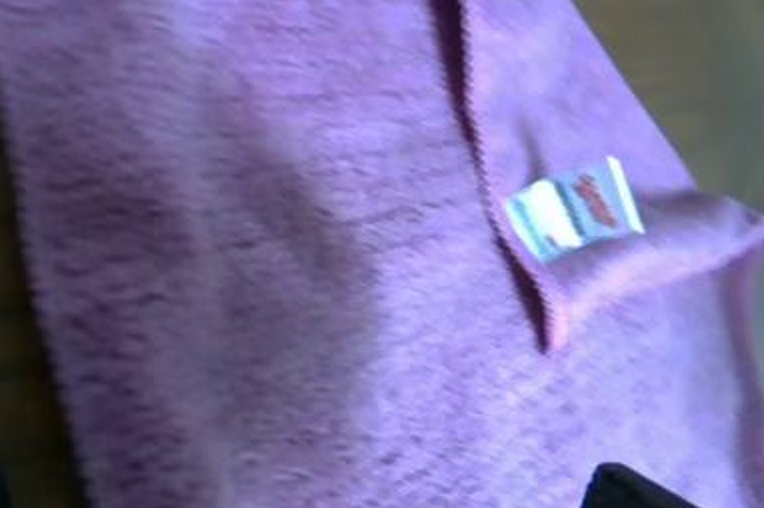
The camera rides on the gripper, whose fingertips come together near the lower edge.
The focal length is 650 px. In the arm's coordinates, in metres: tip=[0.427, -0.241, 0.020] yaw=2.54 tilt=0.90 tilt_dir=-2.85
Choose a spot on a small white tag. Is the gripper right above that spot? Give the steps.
Small white tag: at (573, 211)
Going straight down, the gripper lands at: (180, 473)
Offset right in the picture ≈ 0.114 m
Offset up in the picture ≈ 0.067 m
Picture right, in the arm's axes = (cos(yaw), sin(yaw)) = (cos(2.54), sin(2.54)) = (-0.824, 0.566)
Picture up, in the arm's axes = (-sin(yaw), cos(yaw)) = (-0.566, -0.824)
Move = offset right × picture right + offset up × picture up = 0.114 × (-0.824, 0.566) + 0.067 × (-0.566, -0.824) = (-0.132, 0.009) m
Target = tip + move = (0.427, -0.241) + (-0.132, 0.009) = (0.295, -0.232) m
Distance to move = √((-0.132)² + 0.009²) = 0.132 m
Lined up (within 0.02 m)? 0.132 ≥ 0.02, so no
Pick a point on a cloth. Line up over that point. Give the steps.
Cloth: at (297, 73)
Going straight down, the gripper lands at: (180, 473)
Offset right in the picture ≈ 0.023 m
Offset up in the picture ≈ 0.085 m
Picture right, in the arm's axes = (cos(yaw), sin(yaw)) = (cos(2.54), sin(2.54)) = (-0.824, 0.566)
Picture up, in the arm's axes = (-sin(yaw), cos(yaw)) = (-0.566, -0.824)
Move = offset right × picture right + offset up × picture up = 0.023 × (-0.824, 0.566) + 0.085 × (-0.566, -0.824) = (-0.067, -0.057) m
Target = tip + move = (0.427, -0.241) + (-0.067, -0.057) = (0.360, -0.298) m
Distance to move = √((-0.067)² + (-0.057)²) = 0.088 m
Lined up before the move (within 0.02 m)? 0.088 ≥ 0.02, so no
